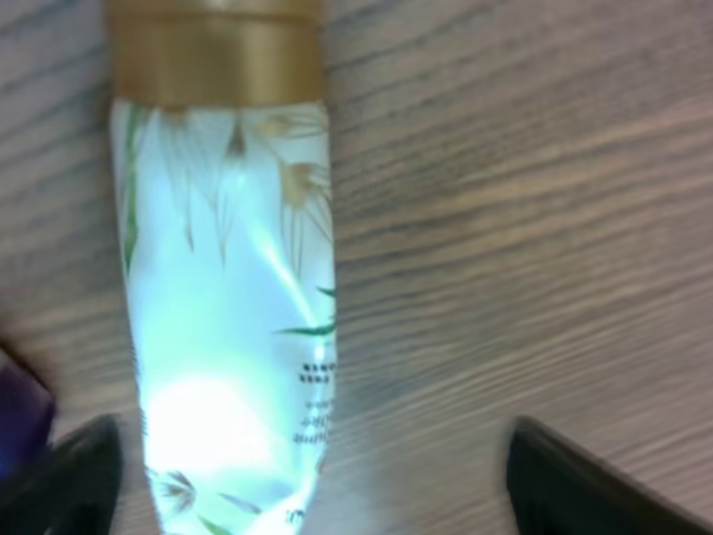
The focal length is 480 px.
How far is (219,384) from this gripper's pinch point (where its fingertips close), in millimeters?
30

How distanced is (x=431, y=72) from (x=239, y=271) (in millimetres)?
89

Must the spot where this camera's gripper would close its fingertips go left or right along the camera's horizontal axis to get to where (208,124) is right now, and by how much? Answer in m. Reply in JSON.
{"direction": "left", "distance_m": 0.020}

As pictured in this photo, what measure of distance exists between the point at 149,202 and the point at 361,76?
0.077 m

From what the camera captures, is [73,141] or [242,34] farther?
[73,141]

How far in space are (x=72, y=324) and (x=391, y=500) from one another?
16.2 cm

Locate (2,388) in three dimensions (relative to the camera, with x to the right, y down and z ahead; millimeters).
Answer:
(-110, 38, 139)

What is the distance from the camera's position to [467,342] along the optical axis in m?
0.198

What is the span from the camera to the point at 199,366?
0.110 meters

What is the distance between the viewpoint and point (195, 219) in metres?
0.098

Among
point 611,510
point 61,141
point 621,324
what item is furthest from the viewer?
point 621,324

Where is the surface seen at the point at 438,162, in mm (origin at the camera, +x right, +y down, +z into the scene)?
(27, -34, 161)

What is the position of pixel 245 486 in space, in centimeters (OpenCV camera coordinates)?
(-2.9, 5.7, 12.4)

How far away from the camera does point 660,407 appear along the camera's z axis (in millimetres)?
245

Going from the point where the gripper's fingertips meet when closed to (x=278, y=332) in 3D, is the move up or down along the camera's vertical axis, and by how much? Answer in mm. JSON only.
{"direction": "up", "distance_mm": 20}

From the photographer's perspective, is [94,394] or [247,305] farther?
[94,394]

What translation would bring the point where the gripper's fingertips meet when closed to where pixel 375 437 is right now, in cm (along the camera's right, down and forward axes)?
(1.7, 3.9, 11.4)

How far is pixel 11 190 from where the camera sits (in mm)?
131

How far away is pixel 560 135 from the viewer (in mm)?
168

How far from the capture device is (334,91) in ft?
0.468

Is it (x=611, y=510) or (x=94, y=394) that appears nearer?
(x=611, y=510)

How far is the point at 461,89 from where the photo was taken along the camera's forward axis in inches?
6.01

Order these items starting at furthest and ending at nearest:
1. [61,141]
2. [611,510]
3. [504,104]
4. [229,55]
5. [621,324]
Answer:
[621,324] → [504,104] → [61,141] → [229,55] → [611,510]

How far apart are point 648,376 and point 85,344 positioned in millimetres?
240

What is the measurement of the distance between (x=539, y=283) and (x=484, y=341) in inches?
1.22

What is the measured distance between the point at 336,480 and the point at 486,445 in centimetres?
7.1

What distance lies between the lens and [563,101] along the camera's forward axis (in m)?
0.163
